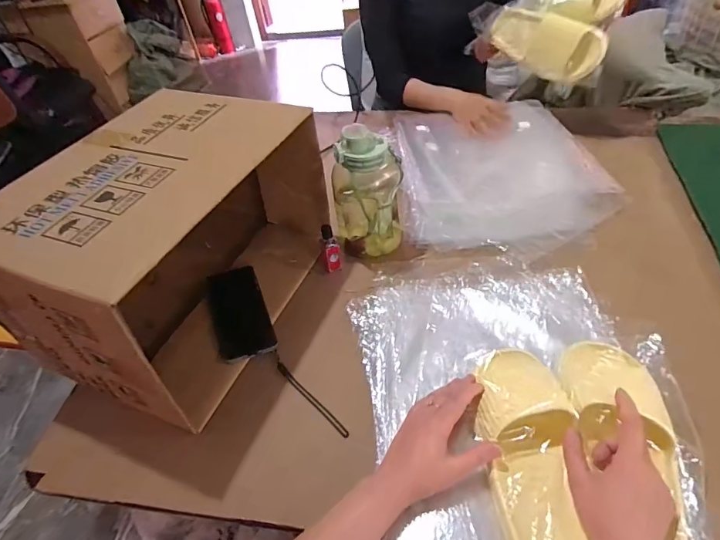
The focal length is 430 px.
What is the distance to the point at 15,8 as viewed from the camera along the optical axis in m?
2.093

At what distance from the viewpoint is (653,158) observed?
2.872 ft

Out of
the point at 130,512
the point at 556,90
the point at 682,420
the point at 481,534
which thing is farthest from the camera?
the point at 556,90

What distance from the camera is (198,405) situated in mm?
571

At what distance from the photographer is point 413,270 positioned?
0.705 meters

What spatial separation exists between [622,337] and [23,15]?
2.880 meters

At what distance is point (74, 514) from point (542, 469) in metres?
1.298

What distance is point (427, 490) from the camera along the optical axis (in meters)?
0.459

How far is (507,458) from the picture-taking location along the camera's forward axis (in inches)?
18.51

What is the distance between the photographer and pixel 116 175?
1.687 feet

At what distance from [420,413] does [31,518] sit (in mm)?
1319

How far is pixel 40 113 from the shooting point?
2.039 metres

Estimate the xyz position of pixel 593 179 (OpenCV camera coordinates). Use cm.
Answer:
(43.3, -16.8, 80.4)

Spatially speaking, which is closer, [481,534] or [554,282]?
[481,534]

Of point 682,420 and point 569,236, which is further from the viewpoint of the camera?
point 569,236

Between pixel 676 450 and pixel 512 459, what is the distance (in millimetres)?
164

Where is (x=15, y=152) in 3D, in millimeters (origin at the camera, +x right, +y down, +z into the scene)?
(-1588, -543, 2005)

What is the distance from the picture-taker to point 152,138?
58.9cm

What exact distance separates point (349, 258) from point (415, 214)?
147 mm

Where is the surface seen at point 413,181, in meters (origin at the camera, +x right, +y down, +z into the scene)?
(0.104, -0.172, 0.846)

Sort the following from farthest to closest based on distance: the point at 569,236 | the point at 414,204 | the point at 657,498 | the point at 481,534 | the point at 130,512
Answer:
the point at 130,512, the point at 414,204, the point at 569,236, the point at 481,534, the point at 657,498

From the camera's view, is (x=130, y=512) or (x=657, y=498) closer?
(x=657, y=498)

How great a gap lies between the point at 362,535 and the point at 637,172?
80.8cm
